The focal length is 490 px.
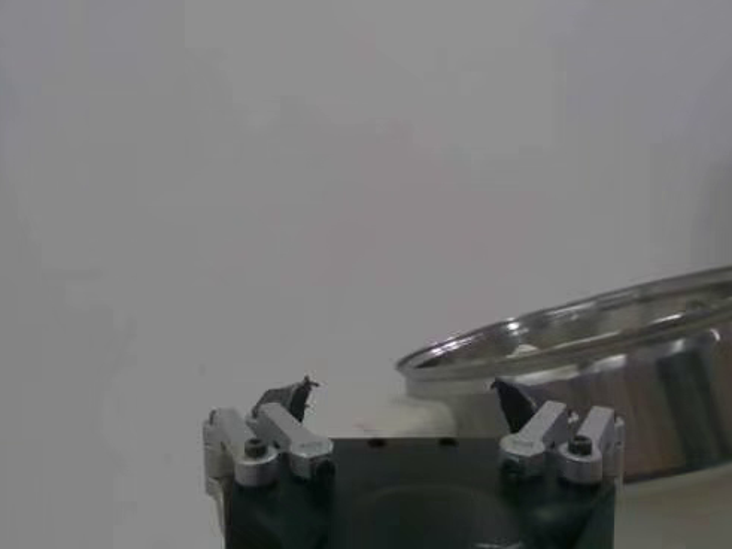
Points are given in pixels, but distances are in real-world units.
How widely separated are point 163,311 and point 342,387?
0.232m

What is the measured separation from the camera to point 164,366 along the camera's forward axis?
0.564 m

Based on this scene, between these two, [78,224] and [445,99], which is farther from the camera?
[445,99]

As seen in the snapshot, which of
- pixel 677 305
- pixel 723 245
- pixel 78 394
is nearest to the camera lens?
pixel 677 305

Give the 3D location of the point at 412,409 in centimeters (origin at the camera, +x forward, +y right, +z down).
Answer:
(31.6, 3.0, 8.7)

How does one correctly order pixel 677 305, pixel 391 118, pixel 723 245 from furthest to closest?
1. pixel 723 245
2. pixel 391 118
3. pixel 677 305

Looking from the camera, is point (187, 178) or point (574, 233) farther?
point (574, 233)

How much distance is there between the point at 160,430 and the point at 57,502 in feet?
0.394

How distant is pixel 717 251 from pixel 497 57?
523mm

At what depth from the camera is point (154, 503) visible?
54.2 cm

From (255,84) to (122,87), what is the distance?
0.157 meters

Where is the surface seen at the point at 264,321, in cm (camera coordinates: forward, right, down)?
(60.3, -12.3, 5.7)

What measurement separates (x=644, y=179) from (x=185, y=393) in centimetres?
79.2

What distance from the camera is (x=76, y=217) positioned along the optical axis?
55.8 cm

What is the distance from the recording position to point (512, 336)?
0.482 m

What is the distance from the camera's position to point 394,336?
65.3 centimetres

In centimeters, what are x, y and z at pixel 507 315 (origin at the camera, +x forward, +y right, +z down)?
(71.1, 20.6, 6.0)

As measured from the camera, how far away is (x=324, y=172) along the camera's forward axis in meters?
0.653

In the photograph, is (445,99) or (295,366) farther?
(445,99)

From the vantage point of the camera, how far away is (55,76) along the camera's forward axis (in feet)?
1.880

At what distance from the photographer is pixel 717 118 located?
911 mm

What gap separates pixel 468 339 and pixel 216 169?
369 millimetres

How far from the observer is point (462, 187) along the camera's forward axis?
719 millimetres
